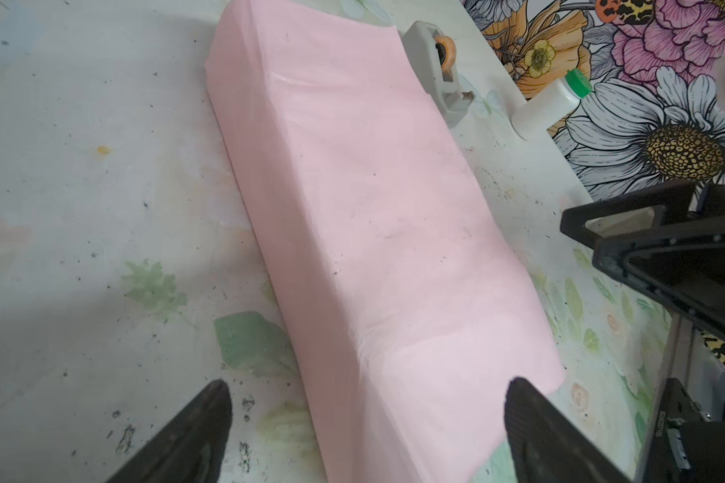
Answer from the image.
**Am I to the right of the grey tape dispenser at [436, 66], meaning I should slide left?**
no

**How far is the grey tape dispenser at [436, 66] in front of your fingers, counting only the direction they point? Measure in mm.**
359

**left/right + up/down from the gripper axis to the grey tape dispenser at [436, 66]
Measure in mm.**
84 to the right / 56 up

